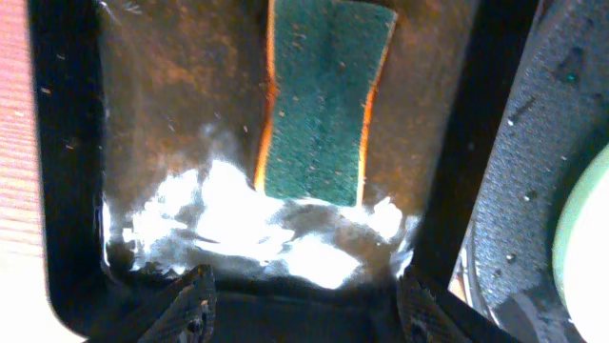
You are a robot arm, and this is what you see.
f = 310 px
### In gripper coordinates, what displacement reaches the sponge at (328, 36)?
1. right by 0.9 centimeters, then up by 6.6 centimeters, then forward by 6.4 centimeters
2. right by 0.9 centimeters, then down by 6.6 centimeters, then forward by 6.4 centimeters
1

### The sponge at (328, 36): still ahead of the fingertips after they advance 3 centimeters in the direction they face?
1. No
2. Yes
2

